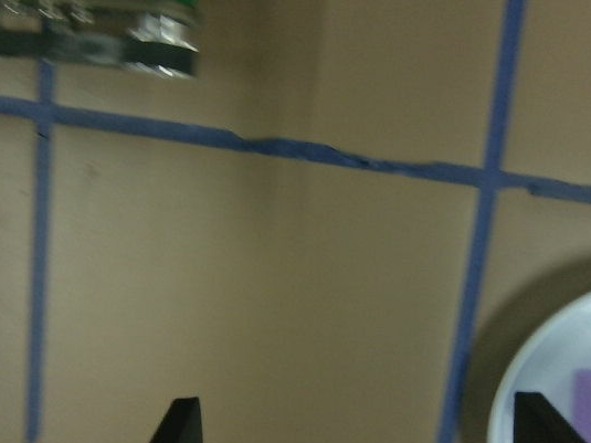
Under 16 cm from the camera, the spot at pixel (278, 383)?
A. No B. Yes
A
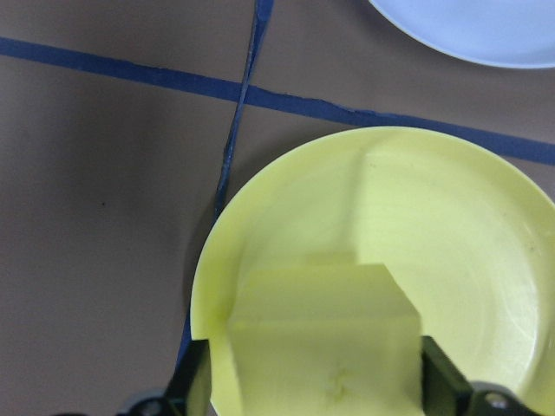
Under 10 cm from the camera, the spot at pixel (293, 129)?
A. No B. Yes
A
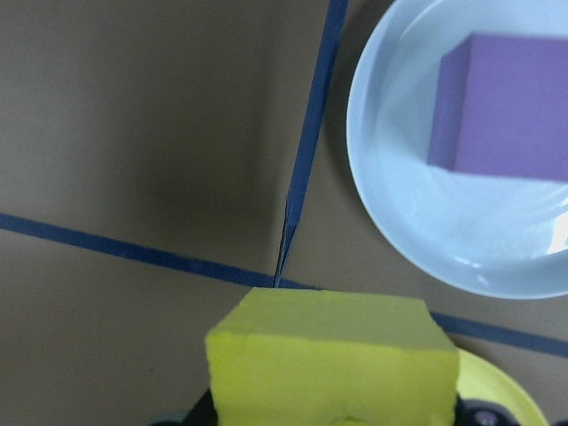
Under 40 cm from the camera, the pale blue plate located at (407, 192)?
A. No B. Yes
B
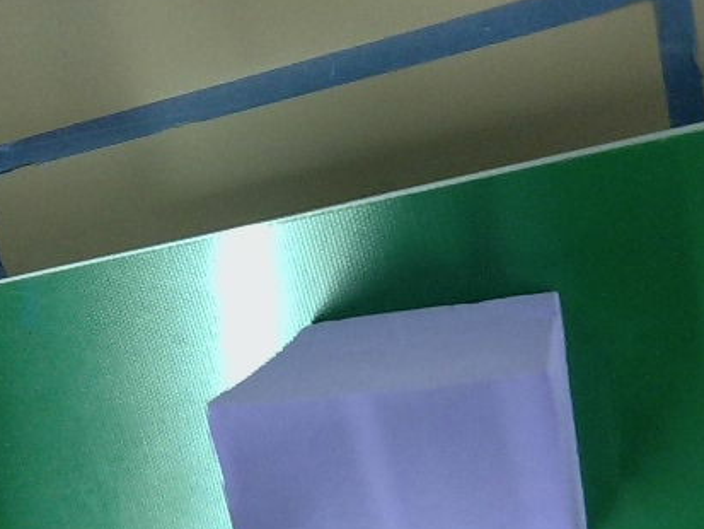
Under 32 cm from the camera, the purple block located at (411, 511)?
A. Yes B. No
A
